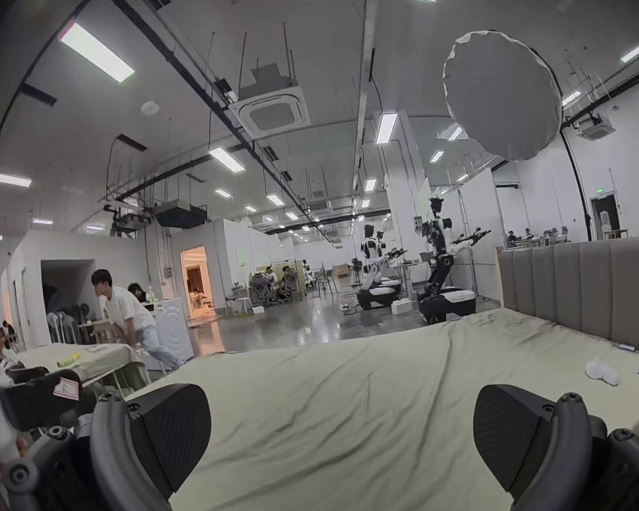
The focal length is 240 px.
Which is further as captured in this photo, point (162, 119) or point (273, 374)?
point (162, 119)

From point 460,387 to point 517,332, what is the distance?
48.6 centimetres

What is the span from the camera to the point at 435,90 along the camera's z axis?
4996 millimetres

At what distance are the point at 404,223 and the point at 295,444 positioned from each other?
6.419 m

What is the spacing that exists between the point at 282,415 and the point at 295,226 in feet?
26.283

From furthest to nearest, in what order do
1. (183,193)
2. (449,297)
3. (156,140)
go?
1. (183,193)
2. (156,140)
3. (449,297)

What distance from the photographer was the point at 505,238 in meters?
2.277

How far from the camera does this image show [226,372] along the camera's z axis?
101.1 centimetres

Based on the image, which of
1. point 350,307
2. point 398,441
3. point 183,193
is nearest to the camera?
point 398,441

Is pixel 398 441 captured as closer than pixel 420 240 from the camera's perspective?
Yes

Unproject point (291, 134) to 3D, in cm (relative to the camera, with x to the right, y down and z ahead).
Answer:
(-93.9, -384.8, 701.3)

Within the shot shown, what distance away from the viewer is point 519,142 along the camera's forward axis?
0.972 meters

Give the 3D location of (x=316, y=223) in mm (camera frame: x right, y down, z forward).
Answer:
(-103, -1128, 8350)

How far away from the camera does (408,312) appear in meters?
3.372

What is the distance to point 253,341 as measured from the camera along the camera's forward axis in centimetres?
356.2

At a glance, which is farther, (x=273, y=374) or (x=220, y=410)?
(x=273, y=374)

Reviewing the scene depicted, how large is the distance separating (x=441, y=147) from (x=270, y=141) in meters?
6.313

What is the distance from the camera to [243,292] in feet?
23.486

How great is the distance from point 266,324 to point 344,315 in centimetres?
171.1

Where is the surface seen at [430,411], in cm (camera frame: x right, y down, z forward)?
(27.5, 39.1, 46.6)

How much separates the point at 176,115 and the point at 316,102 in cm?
358.7

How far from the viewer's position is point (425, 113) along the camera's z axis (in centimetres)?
615.5

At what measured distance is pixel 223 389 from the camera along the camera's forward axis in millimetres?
815
